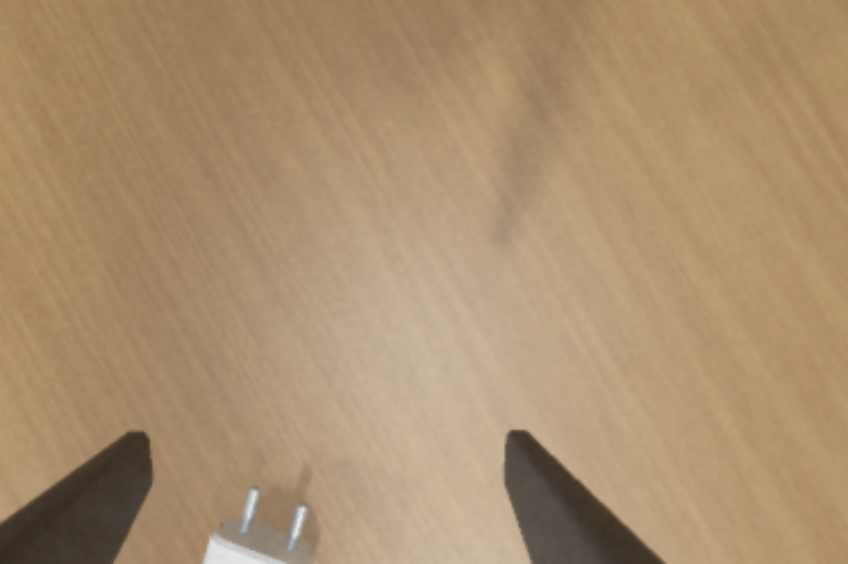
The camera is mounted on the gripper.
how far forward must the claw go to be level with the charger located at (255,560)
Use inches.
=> 1.9in
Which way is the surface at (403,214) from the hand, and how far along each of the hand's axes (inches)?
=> 0.9in to the right, 2.1in up and 3.5in forward
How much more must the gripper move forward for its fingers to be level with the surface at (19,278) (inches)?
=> 4.3in
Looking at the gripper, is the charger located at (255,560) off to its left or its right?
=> left
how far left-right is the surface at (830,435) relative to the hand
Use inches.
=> 6.6in to the right
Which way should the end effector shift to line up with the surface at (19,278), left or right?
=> left
